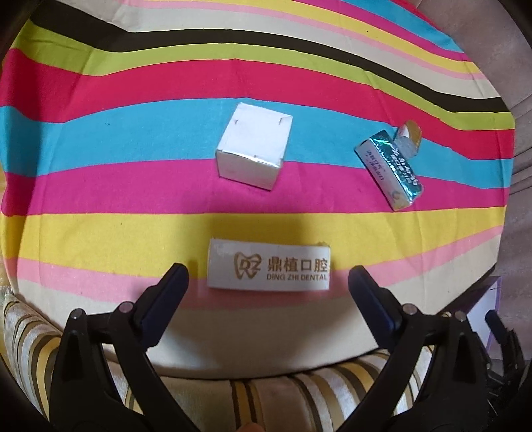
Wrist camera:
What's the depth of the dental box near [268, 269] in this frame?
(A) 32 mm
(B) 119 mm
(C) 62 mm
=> (B)
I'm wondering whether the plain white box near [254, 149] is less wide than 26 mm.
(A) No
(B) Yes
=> (A)
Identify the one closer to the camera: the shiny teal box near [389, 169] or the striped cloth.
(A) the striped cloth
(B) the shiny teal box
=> (A)
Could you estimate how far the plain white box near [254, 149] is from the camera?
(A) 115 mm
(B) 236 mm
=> (A)
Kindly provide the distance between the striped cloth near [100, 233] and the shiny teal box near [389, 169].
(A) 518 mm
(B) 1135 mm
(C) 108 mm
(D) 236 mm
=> (D)
